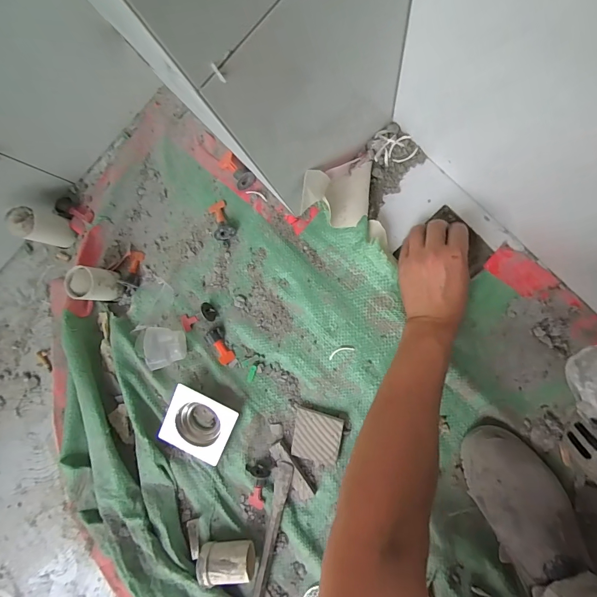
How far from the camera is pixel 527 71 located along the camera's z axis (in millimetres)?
444

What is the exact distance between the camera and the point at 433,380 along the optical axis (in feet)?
1.27

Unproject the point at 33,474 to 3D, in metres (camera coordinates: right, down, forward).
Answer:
(-0.477, 0.318, 0.642)

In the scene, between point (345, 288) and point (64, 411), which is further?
point (64, 411)

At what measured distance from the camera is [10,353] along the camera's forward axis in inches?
25.07

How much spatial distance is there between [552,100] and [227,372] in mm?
571

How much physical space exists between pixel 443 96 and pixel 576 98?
0.506 feet

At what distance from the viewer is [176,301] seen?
1.872 feet

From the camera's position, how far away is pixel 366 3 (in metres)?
0.46

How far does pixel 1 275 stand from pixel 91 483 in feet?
1.38

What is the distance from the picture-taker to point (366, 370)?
510 millimetres

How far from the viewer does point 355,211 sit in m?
0.49

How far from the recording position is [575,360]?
26.2cm

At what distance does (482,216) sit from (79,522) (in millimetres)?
790

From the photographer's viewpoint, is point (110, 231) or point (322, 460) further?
point (110, 231)

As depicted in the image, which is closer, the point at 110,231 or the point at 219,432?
the point at 219,432

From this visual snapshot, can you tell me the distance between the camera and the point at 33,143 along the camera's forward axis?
531 millimetres

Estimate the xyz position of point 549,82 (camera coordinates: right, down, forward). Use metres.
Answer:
(0.310, -0.266, 0.439)

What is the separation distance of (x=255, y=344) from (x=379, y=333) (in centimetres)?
18.6

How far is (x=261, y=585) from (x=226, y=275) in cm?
46.5

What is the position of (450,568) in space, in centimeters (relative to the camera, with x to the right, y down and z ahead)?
(20.8, 36.9, 48.7)
